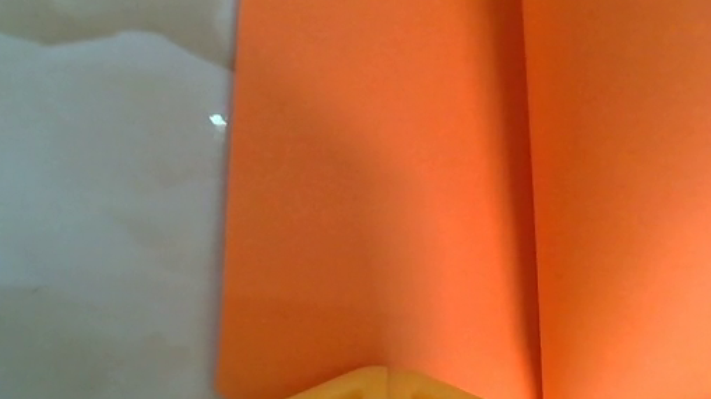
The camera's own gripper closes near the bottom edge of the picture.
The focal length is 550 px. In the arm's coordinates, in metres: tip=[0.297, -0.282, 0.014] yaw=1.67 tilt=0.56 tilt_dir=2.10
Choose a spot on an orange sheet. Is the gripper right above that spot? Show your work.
Orange sheet: at (384, 243)
Going straight down, the gripper lands at: (384, 392)
Offset right in the image: about 0.000 m
Offset up in the image: about 0.027 m
Image right, in the arm's axes = (cos(yaw), sin(yaw)) = (cos(1.67), sin(1.67)) = (-0.099, 0.995)
Image up, in the arm's axes = (-sin(yaw), cos(yaw)) = (-0.995, -0.099)
Move = offset right * image right + offset up * image up = 0.000 * (-0.099, 0.995) + 0.027 * (-0.995, -0.099) = (-0.027, -0.003) m
New position = tip + move = (0.297, -0.282) + (-0.027, -0.003) = (0.270, -0.285) m
Distance to move = sqrt((-0.027)^2 + (-0.003)^2) = 0.027 m
Lined up (within 0.02 m)? 0.027 >= 0.02, so no
